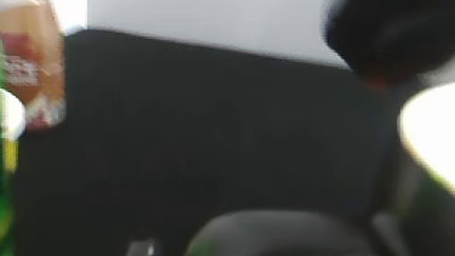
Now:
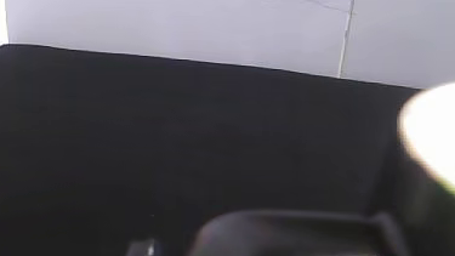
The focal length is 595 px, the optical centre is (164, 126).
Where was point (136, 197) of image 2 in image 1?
[211, 186]
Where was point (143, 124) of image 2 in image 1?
[219, 114]
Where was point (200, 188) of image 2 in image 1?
[277, 182]
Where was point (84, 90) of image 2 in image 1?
[160, 76]
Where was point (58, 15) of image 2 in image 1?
[137, 0]
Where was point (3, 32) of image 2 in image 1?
[83, 15]
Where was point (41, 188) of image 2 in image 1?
[118, 170]
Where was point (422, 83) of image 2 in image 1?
out of view
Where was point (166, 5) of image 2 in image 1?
out of view
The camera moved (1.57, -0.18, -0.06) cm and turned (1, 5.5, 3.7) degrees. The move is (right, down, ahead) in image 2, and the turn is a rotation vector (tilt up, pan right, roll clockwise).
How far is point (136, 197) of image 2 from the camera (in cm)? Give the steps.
In image 1: (211, 186)
Lens distortion: small
Without the rotation = (211, 186) rotated by (-1, -5.5, -3.7) degrees = (158, 195)
Parallax in x = 158 - 136 = 22 px
Pixels from centre = 158 - 164 = -6 px
Depth = (focal length * move right - pixels from centre * move ahead) / parallax = (595 * 1.57 - (-6) * (-0.06)) / 22 = (934.15 - 0.36) / 22 = 933.79 / 22 = 42.4 cm
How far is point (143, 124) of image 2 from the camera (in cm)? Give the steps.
In image 1: (219, 114)
Lens distortion: small
Without the rotation = (219, 114) rotated by (-1, -5.5, -3.7) degrees = (161, 123)
Parallax in x = 161 - 143 = 18 px
Pixels from centre = 161 - 164 = -3 px
Depth = (focal length * move right - pixels from centre * move ahead) / parallax = (595 * 1.57 - (-3) * (-0.06)) / 18 = (934.15 - 0.18) / 18 = 933.97 / 18 = 51.9 cm
